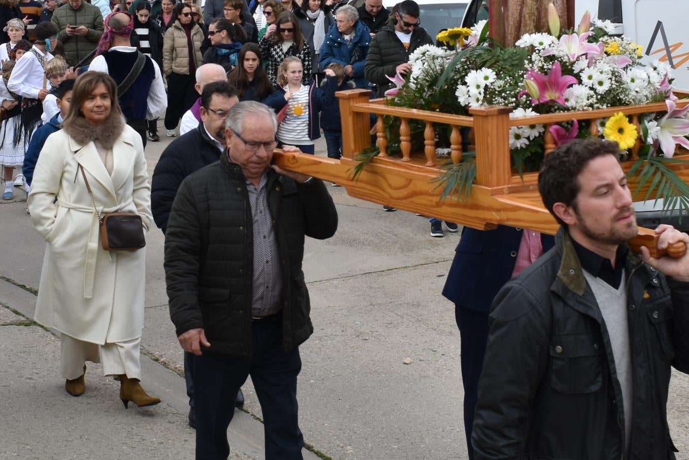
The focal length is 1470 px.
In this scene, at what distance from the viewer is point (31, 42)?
568 inches

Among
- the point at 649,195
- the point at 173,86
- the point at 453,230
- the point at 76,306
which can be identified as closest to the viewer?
the point at 649,195

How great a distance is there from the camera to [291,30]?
46.8ft

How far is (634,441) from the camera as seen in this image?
4100 millimetres

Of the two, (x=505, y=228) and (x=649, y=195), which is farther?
(x=505, y=228)

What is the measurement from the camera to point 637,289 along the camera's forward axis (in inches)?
160

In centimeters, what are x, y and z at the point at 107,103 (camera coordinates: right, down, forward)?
(-127, -67, 778)

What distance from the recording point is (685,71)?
1050 cm

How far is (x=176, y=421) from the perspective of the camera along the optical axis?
7.76 m

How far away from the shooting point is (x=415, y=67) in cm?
567

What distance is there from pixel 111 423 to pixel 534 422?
404cm

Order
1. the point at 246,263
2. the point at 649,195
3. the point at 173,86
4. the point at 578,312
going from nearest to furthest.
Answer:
the point at 578,312
the point at 649,195
the point at 246,263
the point at 173,86

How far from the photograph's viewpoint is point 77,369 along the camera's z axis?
8.12 m

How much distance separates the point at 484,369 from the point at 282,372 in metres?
2.11

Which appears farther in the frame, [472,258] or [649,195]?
[472,258]

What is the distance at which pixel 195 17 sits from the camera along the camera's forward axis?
17.8 m

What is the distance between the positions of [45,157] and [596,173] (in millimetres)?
4455

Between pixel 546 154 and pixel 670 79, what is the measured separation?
74 centimetres

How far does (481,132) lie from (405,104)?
2.62ft

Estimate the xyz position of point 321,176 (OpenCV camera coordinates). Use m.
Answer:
(-0.09, -0.21, 5.80)

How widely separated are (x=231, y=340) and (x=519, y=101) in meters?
1.59

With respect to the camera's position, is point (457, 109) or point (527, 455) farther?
point (457, 109)

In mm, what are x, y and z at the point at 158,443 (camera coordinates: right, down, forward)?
(-933, 1062, 7390)
